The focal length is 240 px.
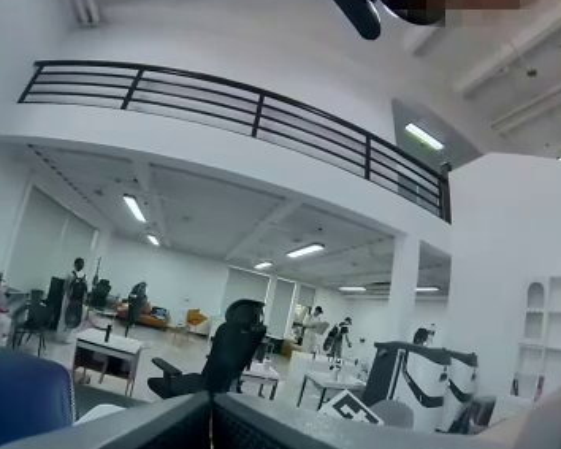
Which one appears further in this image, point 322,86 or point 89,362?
point 322,86

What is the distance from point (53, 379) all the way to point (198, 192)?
122.98 inches

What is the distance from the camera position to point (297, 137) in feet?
9.600

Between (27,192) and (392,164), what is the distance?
5.253 meters

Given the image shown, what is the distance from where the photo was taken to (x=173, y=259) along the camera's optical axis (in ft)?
16.625

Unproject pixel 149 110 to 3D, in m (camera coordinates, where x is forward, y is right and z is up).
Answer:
(2.388, -1.361, 1.362)

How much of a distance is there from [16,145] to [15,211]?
3.188 feet

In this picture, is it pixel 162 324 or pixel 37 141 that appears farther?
pixel 162 324

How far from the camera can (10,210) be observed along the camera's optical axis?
78.28 inches

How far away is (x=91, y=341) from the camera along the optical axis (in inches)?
55.66

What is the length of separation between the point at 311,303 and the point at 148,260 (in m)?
3.977

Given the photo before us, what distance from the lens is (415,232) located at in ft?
9.791

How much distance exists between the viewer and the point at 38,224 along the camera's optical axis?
269.0cm

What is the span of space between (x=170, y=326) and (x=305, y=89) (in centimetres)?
510.6

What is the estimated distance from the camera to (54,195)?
3.018 metres

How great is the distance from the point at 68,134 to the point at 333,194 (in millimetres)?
2781

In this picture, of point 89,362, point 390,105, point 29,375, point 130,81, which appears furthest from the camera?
point 390,105

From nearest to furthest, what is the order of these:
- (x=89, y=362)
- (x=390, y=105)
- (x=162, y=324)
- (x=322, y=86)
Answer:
(x=89, y=362)
(x=322, y=86)
(x=390, y=105)
(x=162, y=324)

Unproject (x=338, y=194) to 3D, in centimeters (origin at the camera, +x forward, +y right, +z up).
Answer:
(263.8, 60.4, 31.8)

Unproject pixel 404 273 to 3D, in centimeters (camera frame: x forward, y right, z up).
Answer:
(282.9, 149.1, -52.0)

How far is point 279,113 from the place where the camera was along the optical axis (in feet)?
9.591

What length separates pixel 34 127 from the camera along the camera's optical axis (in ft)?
5.477

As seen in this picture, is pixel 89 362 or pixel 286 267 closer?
pixel 89 362
